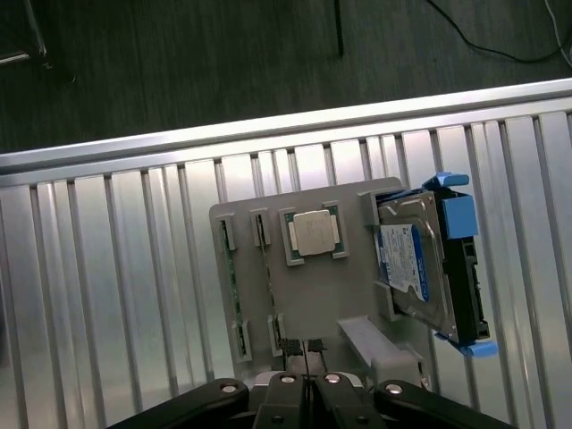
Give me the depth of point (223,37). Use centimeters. roughly 123.2 cm
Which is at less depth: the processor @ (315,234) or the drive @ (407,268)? the drive
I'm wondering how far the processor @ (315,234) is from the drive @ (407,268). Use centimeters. roughly 10.1 cm
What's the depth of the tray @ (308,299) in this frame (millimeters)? roughly 369 mm
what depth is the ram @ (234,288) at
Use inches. roughly 14.1 in
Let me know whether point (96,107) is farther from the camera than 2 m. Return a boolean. false
